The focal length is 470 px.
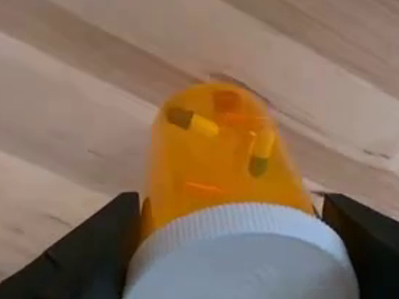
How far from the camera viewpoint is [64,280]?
0.216ft

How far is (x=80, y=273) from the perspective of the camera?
0.223 ft

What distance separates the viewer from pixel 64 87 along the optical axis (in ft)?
0.543

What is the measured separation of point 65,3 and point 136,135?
0.053 metres

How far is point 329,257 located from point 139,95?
0.105 m

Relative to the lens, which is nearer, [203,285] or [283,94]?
[203,285]

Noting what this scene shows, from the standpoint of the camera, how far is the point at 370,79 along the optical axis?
168 millimetres

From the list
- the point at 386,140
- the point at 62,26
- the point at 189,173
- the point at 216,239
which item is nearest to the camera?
the point at 216,239

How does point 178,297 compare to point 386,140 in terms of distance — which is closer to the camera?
point 178,297

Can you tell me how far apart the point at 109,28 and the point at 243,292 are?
105mm

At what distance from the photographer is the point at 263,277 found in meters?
0.082

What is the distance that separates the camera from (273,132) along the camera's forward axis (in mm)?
118

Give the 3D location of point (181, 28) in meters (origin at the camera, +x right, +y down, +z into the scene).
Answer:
(-0.006, -0.041, 0.156)

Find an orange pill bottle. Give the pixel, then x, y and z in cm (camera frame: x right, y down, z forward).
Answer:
(216, 159), at (0.4, 0.2, 10.1)

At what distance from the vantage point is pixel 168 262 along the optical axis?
0.256ft

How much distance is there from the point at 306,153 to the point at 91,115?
83 mm

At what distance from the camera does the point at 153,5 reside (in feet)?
0.499

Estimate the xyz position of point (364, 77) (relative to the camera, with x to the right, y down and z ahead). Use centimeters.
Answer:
(6.0, -2.6, 16.8)
